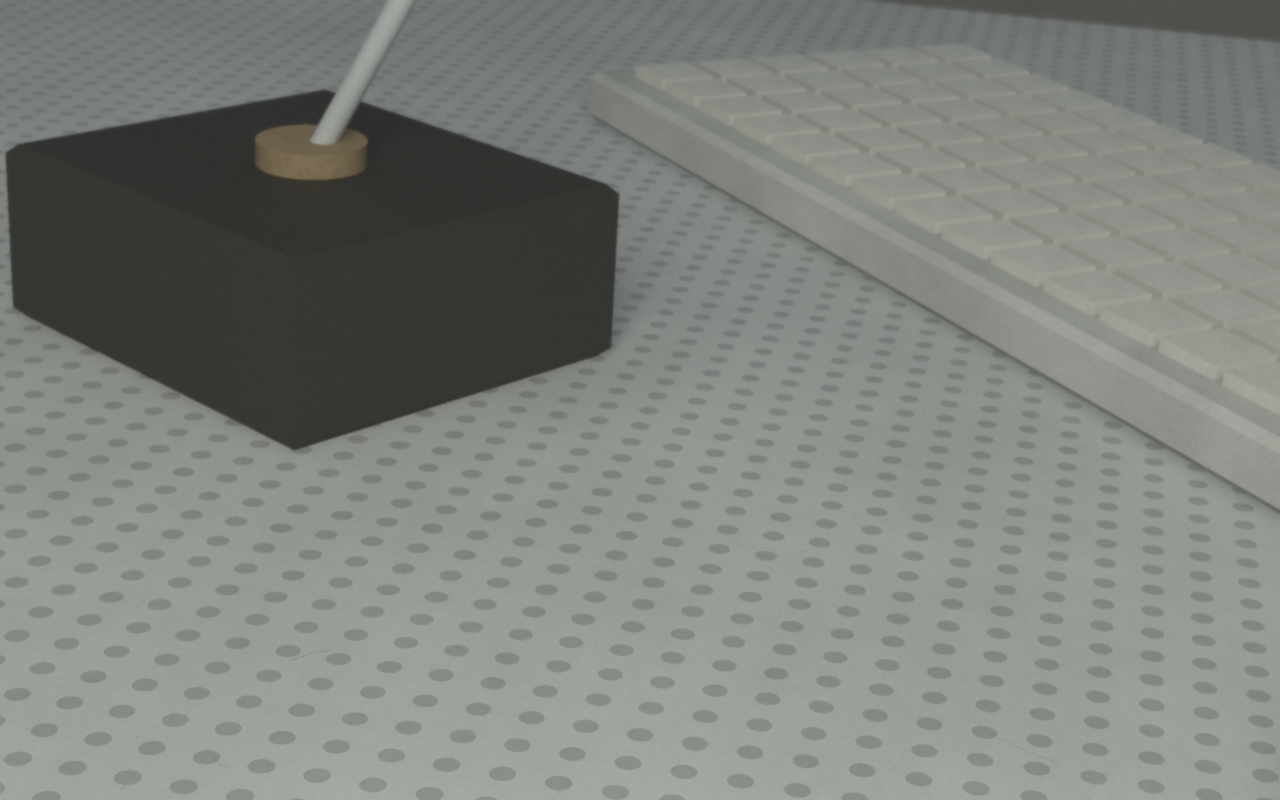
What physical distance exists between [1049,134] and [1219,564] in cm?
22.5

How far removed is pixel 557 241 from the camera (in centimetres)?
45.0

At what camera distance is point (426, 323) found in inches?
16.95

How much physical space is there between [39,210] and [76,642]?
139 mm

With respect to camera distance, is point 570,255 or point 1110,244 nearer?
point 570,255

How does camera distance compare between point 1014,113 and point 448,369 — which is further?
point 1014,113

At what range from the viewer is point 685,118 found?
1.966 feet

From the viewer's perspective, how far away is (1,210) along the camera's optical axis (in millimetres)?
539

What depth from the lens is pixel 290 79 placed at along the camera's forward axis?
0.67m

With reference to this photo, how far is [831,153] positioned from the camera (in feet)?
1.86

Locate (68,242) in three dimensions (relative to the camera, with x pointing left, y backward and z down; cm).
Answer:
(11.4, -45.3, -3.1)

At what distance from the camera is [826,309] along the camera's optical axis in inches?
19.97

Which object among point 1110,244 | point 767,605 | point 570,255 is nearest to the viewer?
point 767,605

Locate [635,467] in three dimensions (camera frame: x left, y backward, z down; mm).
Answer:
(1, -420, 12)

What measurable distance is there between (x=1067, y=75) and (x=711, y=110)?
17.6 centimetres

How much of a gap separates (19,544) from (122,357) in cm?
7.9

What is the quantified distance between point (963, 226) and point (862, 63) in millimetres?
153

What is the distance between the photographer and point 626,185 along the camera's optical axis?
0.59 m

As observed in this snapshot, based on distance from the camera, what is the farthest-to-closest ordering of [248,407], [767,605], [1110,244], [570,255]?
[1110,244]
[570,255]
[248,407]
[767,605]

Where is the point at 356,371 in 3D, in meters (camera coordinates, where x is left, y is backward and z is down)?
(0.053, -0.421, -0.005)

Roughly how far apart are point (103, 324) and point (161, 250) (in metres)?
0.03

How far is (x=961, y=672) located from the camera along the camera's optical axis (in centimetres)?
35.4

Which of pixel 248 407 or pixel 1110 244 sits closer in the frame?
pixel 248 407
